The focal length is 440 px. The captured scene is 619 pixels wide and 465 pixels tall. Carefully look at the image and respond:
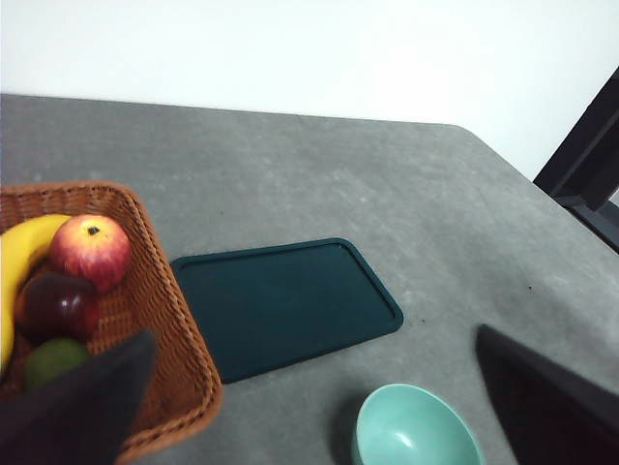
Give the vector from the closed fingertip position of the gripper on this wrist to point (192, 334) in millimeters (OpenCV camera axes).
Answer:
(-108, 58, 257)

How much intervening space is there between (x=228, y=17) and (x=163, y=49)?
0.118 meters

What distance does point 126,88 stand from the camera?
0.731m

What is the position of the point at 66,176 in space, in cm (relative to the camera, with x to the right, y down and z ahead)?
(-32.0, -7.2, 56.5)

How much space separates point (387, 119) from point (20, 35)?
75.0cm

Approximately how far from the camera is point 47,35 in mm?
623

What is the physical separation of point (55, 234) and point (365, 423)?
1.096 feet

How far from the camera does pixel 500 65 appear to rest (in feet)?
3.667

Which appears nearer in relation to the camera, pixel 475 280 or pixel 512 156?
pixel 475 280

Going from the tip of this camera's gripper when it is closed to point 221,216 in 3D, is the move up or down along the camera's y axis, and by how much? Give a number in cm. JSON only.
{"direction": "up", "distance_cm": 5.2}

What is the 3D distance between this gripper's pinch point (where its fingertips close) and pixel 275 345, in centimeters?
36.9

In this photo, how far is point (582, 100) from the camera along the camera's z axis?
4.623ft

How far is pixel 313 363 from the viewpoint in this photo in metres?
0.480

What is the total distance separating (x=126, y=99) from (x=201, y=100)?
13.0 centimetres

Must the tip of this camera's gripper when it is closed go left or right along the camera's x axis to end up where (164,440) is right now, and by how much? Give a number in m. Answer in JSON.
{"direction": "left", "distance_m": 0.109}

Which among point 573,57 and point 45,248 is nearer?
point 45,248

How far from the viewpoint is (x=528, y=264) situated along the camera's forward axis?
0.793m

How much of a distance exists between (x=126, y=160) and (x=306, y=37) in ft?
1.326

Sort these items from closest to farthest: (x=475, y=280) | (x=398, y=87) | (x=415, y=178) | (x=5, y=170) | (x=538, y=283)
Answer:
(x=5, y=170)
(x=475, y=280)
(x=538, y=283)
(x=415, y=178)
(x=398, y=87)

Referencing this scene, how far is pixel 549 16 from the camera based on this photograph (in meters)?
1.070

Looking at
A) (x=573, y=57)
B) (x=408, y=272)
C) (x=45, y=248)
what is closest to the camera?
(x=45, y=248)

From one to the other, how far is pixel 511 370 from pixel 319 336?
1.367 ft

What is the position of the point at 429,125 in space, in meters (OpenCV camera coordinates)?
(0.298, -0.283, 1.158)

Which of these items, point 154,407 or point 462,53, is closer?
point 154,407

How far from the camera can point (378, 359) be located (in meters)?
0.515

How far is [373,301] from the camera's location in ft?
1.907

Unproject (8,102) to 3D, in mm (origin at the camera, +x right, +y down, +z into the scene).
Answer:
(-446, -189, 635)
